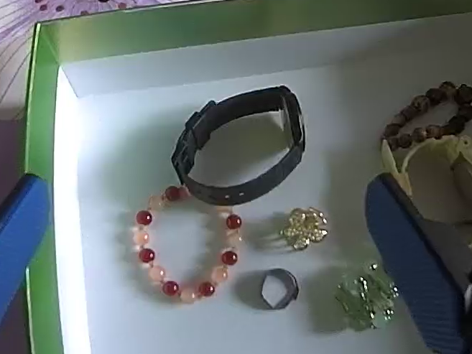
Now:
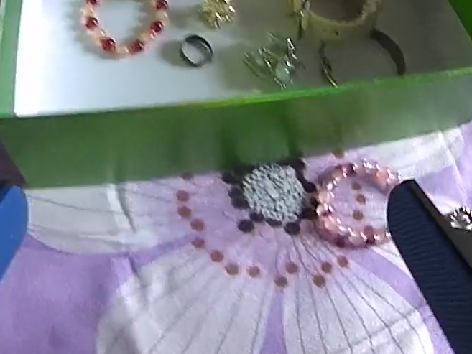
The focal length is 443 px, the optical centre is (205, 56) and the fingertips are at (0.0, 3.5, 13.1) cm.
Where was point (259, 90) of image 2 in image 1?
[353, 332]
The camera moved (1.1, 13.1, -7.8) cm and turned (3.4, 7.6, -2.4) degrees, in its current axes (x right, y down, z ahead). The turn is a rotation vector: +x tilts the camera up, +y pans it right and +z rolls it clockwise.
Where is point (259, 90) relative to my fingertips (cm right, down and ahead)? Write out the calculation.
In image 1: (353, 332)
Lens distortion: too large to triangulate
Depth ≈ 26.1 cm
Right of the camera = (x - centre x) · depth / focal length = (259 - 205) · 26.1 / 443 = 3.2 cm
Down from the camera = (y - centre y) · depth / focal length = (90 - 56) · 26.1 / 443 = 2.0 cm
From the fingertips = (right, down, depth) - fingertips = (3.2, 2.0, 26.1) - (0.0, 3.5, 13.1) = (3.2, -1.5, 13.0) cm
If I closed now, would that point be between the fingertips? no
